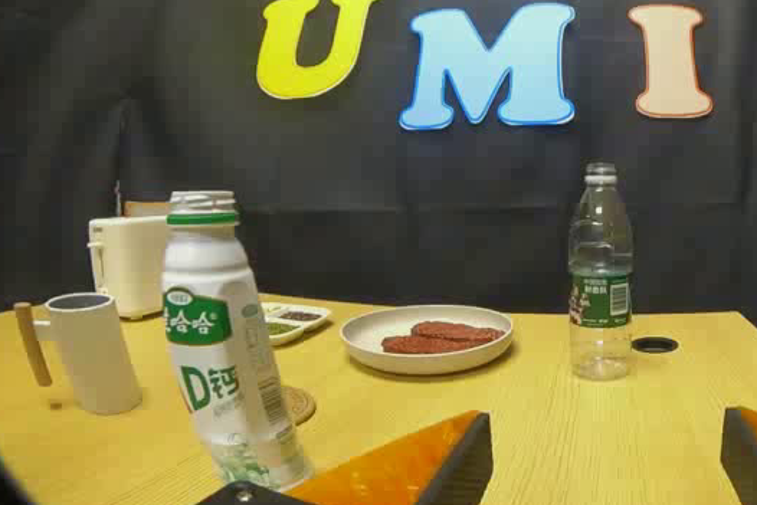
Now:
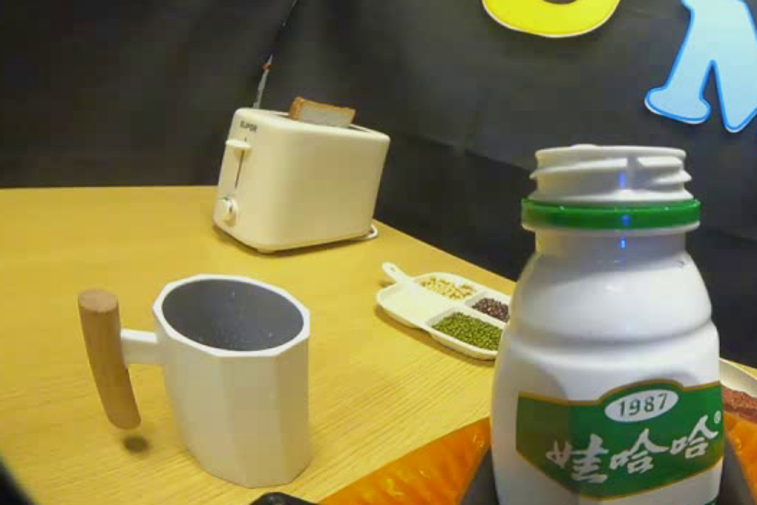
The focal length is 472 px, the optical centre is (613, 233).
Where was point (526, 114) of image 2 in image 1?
[310, 167]
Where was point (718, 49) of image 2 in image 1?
[448, 58]
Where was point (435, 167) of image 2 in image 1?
[257, 232]
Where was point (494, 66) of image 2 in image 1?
[278, 134]
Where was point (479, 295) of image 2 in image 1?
[285, 308]
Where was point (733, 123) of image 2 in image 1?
[474, 115]
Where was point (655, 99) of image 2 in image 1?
[407, 118]
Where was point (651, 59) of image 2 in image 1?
[397, 86]
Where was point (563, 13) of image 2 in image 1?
[319, 72]
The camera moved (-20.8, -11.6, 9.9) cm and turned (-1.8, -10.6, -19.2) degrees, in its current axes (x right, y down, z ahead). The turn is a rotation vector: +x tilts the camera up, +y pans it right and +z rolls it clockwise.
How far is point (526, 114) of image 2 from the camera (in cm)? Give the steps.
In image 1: (310, 167)
Lens distortion: too large to triangulate
Depth: about 79.9 cm
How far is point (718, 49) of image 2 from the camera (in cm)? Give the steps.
In image 1: (448, 58)
Lens distortion: too large to triangulate
Depth: about 75.7 cm
